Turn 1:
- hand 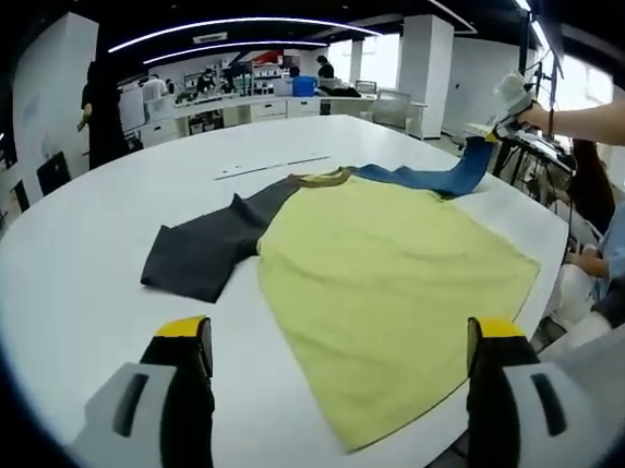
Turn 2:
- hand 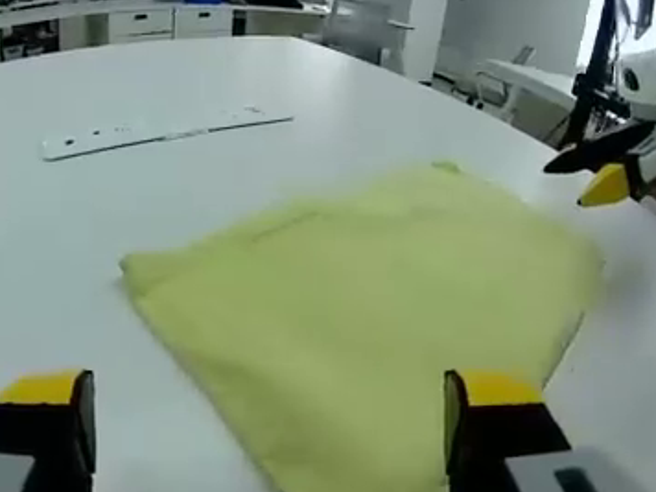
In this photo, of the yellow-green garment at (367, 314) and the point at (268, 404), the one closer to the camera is the point at (268, 404).
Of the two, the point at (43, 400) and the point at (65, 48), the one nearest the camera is the point at (43, 400).
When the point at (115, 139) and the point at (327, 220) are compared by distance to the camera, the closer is the point at (327, 220).
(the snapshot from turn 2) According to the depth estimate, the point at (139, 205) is 27 cm from the camera.
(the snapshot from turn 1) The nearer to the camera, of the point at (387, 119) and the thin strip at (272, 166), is the thin strip at (272, 166).
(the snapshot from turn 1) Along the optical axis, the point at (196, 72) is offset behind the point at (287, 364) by 397 cm.
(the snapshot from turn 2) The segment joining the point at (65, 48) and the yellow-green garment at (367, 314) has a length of 483 cm.
